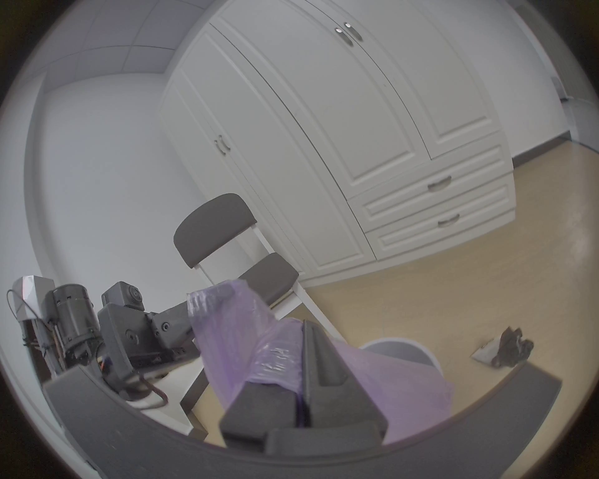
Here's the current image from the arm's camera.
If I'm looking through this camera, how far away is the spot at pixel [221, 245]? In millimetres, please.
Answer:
~690 millimetres
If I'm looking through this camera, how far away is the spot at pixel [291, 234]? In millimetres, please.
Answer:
~922 millimetres
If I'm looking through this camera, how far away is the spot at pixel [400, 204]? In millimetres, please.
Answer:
~620 millimetres
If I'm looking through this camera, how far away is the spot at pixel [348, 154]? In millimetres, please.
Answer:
~603 millimetres
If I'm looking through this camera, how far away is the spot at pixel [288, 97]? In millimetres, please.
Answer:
~547 millimetres
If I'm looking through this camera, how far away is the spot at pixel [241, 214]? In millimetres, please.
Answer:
~700 millimetres
